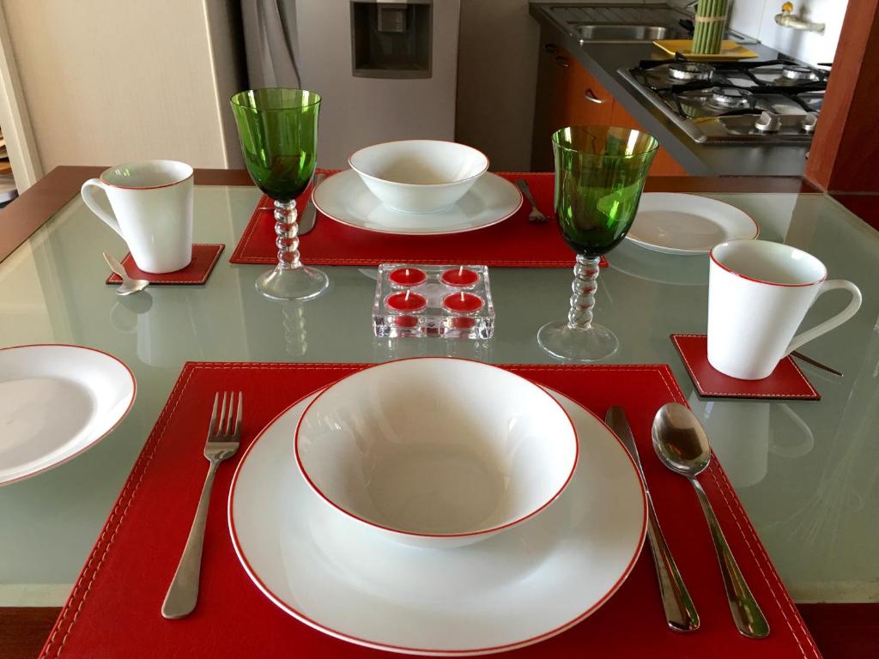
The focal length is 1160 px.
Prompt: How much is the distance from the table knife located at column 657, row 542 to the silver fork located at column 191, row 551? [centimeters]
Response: 29.8 cm

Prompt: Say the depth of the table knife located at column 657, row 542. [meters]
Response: 0.750 m

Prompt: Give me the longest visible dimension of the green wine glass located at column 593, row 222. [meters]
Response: 0.192 m

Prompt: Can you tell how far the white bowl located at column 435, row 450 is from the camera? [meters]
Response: 0.810 m

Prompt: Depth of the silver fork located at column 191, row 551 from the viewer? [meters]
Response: 0.738 m

